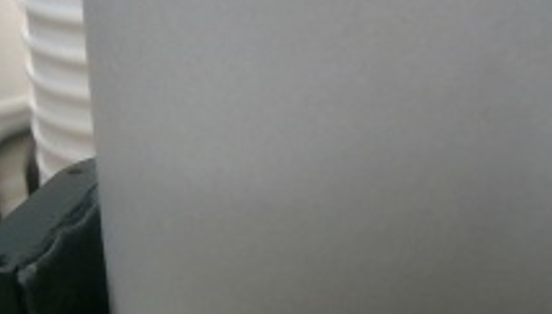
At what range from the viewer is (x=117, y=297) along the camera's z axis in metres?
0.07

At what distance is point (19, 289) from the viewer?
0.218 ft

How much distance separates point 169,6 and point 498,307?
0.04 metres

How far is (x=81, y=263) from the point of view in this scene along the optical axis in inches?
3.01

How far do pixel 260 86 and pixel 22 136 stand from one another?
0.853 ft

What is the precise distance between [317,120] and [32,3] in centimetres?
19.0

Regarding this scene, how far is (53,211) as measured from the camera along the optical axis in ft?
0.26

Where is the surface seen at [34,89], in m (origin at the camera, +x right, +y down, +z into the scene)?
(-0.094, -0.027, 0.229)

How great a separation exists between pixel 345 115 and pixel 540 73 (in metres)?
0.02

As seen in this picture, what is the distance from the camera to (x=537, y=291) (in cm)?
5.4

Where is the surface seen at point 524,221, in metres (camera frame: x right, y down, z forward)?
(0.023, 0.006, 0.051)

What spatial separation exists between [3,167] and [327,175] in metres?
0.27

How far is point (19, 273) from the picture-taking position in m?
0.07

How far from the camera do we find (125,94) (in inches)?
2.35

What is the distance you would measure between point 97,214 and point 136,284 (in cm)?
1.7

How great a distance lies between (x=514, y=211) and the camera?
51 mm

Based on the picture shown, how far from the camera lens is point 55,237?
0.07m

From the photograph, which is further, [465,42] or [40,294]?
[40,294]

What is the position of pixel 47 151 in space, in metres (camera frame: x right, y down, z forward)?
(-0.092, -0.002, 0.235)

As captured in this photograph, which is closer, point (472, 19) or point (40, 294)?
point (472, 19)
